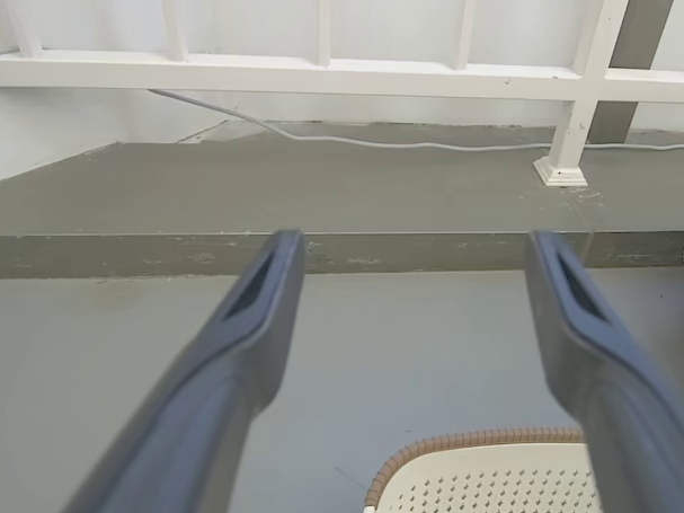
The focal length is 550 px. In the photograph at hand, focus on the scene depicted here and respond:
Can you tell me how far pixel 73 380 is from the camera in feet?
2.203

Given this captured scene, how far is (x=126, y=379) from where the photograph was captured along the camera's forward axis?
0.674 m

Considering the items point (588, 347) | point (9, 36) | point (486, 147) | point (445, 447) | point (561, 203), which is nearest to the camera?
point (588, 347)

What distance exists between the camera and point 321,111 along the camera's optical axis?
1.037m

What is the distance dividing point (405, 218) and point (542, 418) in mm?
326

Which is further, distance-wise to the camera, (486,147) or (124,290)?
(486,147)

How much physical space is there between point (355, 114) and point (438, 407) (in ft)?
1.982

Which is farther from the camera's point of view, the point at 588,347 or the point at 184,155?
the point at 184,155

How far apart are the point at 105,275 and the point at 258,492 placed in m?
0.386

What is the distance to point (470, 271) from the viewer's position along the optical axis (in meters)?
0.813

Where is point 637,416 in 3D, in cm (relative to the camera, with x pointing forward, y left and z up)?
(6.6, -3.6, -2.0)

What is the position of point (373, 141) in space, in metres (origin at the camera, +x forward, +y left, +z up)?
(0.971, -0.057, 0.207)

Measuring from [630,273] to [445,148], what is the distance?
14.44 inches

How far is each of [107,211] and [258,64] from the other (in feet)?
0.962

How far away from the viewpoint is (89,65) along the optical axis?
0.727m

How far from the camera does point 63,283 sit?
2.588 ft

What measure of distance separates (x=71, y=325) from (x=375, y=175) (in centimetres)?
47.4

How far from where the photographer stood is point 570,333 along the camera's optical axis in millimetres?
79

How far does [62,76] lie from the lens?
73.4 cm

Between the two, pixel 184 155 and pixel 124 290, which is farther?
pixel 184 155

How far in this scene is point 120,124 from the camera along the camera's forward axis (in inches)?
36.37

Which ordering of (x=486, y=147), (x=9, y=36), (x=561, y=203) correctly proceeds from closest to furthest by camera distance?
(x=9, y=36)
(x=561, y=203)
(x=486, y=147)

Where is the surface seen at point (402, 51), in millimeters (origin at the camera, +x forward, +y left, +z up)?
(977, -111, 377)
